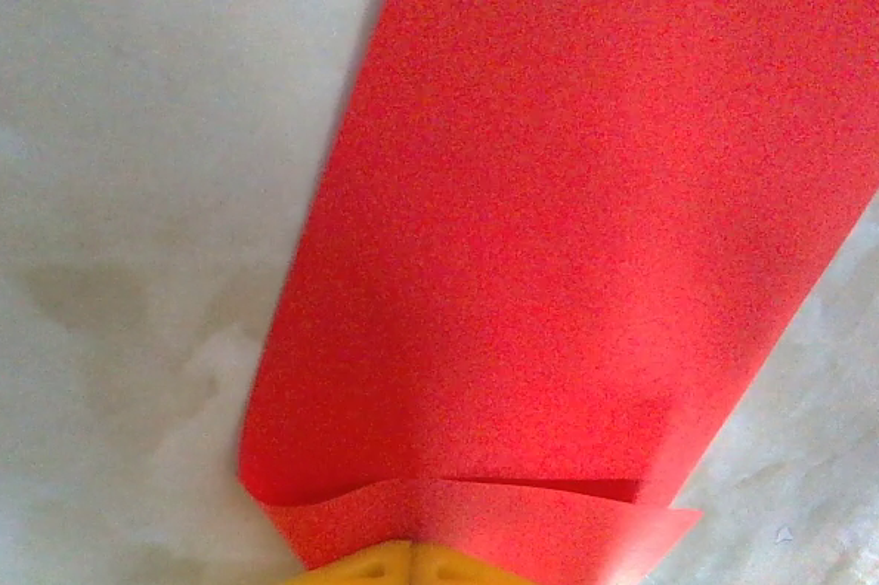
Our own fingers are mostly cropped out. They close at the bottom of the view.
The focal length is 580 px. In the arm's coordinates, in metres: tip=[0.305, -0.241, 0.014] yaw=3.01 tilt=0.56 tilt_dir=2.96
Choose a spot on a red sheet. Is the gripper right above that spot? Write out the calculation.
Red sheet: at (581, 207)
Spot straight below the gripper: (405, 565)
Gap right in the image ≈ 0.027 m
Gap up in the image ≈ 0.055 m
Image right, in the arm's axes = (cos(yaw), sin(yaw)) = (cos(3.01), sin(3.01)) = (-0.991, 0.131)
Image up, in the arm's axes = (-sin(yaw), cos(yaw)) = (-0.131, -0.991)
Move = gap right × image right + gap up × image up = 0.027 × (-0.991, 0.131) + 0.055 × (-0.131, -0.991) = (-0.034, -0.051) m
Goal = tip + move = (0.305, -0.241) + (-0.034, -0.051) = (0.271, -0.292) m
Distance to move = √((-0.034)² + (-0.051)²) = 0.061 m
Lined up (within 0.02 m)? 0.061 ≥ 0.02, so no
